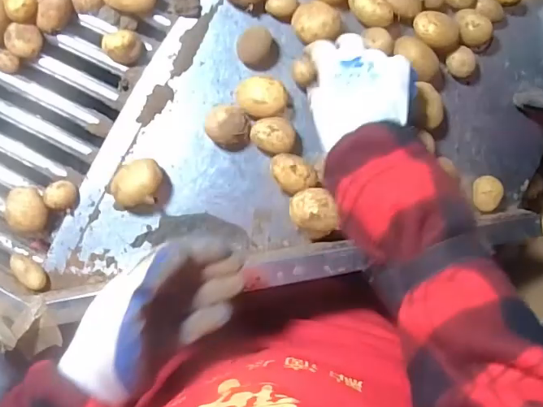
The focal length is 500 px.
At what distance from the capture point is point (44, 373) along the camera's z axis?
1.067 feet

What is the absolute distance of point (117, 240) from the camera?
0.495 metres

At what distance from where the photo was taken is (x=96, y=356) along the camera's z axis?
33.0cm

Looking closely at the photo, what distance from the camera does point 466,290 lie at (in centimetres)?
30.4

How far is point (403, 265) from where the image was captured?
1.126 feet

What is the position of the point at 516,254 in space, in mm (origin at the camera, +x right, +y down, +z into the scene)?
(409, 70, 761)

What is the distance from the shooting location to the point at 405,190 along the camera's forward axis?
34.7cm

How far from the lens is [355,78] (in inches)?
16.41

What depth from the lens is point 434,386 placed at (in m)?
0.303

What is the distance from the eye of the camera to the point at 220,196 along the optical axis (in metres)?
0.505
